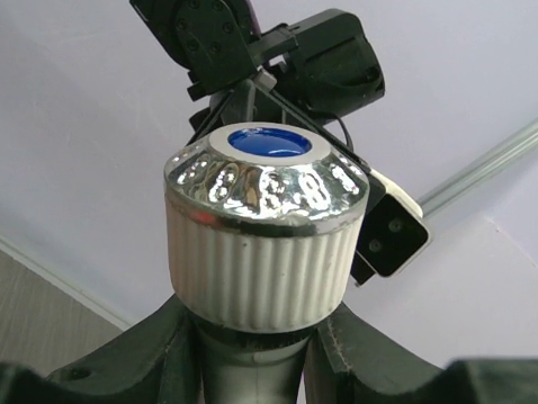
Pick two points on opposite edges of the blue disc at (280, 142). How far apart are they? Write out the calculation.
True span ≈ 1.7 cm
Edges: (229, 142), (310, 142)
Span in pixels = 310 − 229 = 81 px
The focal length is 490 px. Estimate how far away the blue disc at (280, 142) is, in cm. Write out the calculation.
Distance from the camera = focal length × true span / span in pixels = 490 × 1.7 / 81 = 10.3 cm
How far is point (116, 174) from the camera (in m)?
0.742
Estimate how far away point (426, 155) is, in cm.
83.6
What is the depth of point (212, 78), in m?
0.306
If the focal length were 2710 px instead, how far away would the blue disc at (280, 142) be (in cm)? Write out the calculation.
Distance from the camera = focal length × true span / span in pixels = 2710 × 1.7 / 81 = 56.9 cm
